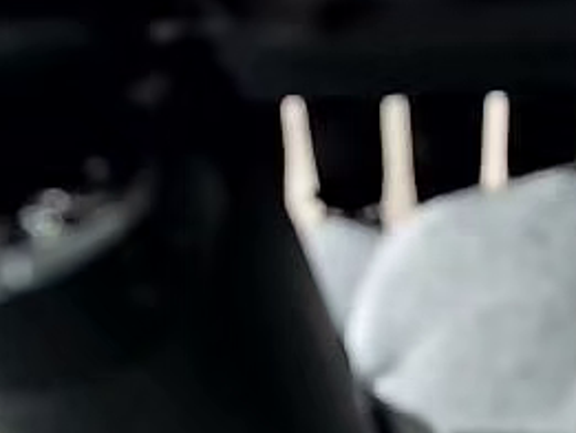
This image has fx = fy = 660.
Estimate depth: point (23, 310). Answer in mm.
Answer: around 60 millimeters
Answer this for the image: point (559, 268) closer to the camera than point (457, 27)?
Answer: nope
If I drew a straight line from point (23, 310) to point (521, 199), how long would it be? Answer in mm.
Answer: around 74 millimeters
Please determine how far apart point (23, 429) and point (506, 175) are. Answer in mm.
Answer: around 88 millimeters
